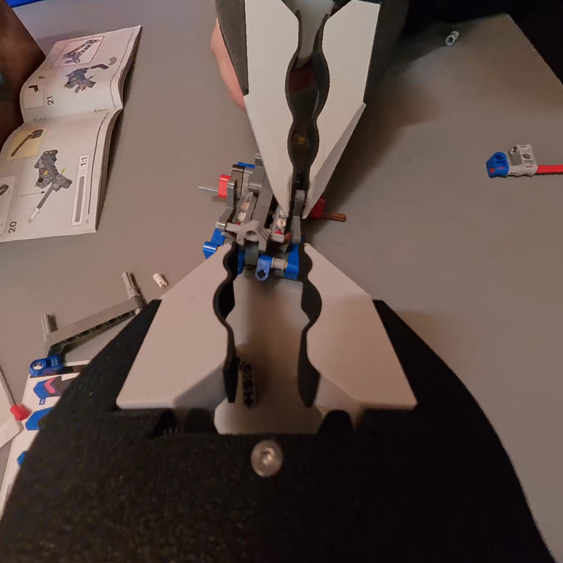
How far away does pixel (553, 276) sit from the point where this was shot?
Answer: 16.1 cm
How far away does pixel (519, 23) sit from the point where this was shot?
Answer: 23.9 cm
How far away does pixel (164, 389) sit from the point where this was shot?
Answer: 6.5 cm
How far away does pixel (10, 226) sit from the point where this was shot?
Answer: 20.3 cm
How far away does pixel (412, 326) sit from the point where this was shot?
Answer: 15.7 cm
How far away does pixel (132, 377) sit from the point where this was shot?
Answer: 6.7 cm
